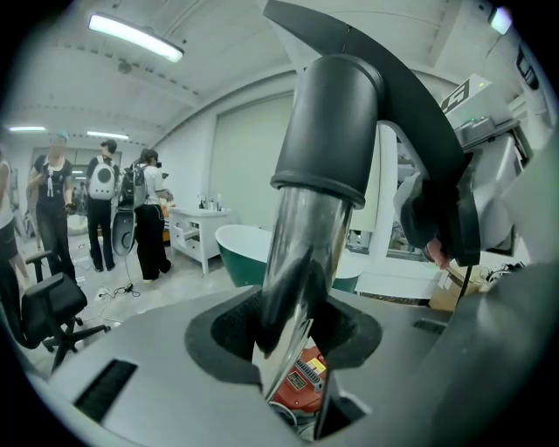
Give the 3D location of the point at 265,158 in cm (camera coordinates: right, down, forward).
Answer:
(-20.9, -85.5, 169.2)

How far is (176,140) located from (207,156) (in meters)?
1.43

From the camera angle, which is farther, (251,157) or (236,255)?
(251,157)

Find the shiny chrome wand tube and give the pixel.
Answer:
(293,254)

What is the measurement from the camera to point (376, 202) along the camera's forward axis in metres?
1.24

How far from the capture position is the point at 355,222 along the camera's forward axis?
1.35 meters

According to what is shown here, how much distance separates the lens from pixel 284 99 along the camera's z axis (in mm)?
1503

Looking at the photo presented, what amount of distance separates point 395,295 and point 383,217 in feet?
2.88

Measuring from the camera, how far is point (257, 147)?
68.03 inches

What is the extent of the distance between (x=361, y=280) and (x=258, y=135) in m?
2.25

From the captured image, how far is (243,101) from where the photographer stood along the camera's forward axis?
5.505ft

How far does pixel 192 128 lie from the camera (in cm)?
208.7

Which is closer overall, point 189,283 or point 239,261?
point 239,261

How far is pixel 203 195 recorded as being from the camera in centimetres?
192.2

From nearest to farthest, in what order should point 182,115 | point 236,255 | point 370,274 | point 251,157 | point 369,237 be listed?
point 236,255 → point 370,274 → point 369,237 → point 251,157 → point 182,115

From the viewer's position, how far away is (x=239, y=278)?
0.91 metres

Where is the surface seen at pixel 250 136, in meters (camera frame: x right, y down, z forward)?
(-0.466, -1.272, 1.760)

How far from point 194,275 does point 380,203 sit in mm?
2279
